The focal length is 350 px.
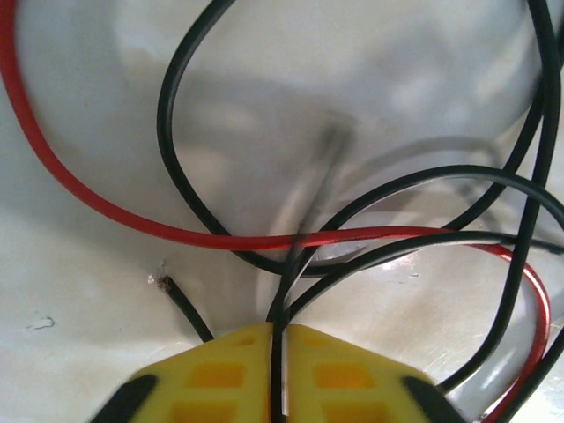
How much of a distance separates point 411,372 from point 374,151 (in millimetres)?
52

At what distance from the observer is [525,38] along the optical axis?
8.3 cm

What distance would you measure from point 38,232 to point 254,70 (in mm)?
66

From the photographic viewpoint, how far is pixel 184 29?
0.075 metres

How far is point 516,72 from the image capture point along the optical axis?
8.6cm

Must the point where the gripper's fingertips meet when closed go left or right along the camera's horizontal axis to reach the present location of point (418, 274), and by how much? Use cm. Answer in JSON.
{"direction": "right", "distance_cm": 4.1}

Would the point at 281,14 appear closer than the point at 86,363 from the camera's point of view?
Yes

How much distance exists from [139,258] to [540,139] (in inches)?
4.26

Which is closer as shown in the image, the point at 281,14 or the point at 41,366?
the point at 281,14

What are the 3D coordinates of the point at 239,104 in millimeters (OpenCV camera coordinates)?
(-9, -26, 81)

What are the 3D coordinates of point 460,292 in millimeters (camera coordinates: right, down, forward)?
(57, 24, 106)

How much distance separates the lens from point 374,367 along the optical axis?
0.068 m

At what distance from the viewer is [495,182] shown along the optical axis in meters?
0.092

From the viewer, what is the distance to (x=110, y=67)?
7.6 centimetres

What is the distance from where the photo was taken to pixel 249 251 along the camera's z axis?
0.093 metres

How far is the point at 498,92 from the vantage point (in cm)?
8.7

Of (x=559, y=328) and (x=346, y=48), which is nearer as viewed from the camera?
(x=346, y=48)

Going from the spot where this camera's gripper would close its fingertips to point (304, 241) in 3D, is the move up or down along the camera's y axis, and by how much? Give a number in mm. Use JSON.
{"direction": "up", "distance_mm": 27}

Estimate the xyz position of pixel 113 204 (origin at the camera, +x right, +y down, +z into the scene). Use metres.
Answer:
(-0.039, -0.002, 0.083)

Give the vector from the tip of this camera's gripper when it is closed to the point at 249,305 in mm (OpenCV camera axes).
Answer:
(-8, -8, 6)

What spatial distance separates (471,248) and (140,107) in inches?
3.85

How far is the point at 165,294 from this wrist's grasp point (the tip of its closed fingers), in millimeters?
34

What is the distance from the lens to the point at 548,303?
0.109 metres

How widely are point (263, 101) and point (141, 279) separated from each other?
5.7 centimetres

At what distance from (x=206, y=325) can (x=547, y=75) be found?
0.360 ft
